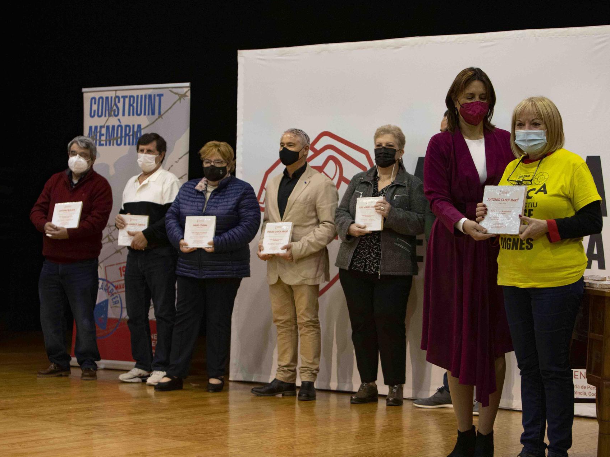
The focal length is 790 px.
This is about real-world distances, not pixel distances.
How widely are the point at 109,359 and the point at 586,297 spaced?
3.83 m

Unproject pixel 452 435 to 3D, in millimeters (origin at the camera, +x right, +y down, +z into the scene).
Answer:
(692, 974, 3707)

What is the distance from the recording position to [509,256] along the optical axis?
9.35ft

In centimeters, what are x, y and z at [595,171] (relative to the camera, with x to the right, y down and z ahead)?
(158, -31, 428)

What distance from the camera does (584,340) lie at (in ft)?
10.00

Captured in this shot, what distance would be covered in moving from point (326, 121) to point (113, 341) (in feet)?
7.43

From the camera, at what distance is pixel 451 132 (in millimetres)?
3103

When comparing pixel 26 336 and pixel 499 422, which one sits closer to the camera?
pixel 499 422

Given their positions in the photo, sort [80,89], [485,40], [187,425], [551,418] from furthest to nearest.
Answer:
1. [80,89]
2. [485,40]
3. [187,425]
4. [551,418]

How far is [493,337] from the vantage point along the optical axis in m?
2.98

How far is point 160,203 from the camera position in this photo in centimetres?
525

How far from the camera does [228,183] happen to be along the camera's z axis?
4996 mm

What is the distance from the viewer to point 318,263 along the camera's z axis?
4.78 metres

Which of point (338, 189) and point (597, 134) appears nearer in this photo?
point (597, 134)

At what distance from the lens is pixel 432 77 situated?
474 centimetres

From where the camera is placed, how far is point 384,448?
3347mm

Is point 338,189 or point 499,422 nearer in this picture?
point 499,422

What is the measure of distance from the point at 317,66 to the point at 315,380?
1992mm

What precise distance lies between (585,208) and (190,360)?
290cm

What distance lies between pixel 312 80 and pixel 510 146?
7.33ft

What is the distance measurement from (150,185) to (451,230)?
283 cm

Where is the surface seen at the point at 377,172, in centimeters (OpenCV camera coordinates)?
(43, -33, 470)

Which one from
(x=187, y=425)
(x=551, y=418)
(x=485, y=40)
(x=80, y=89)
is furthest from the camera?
(x=80, y=89)
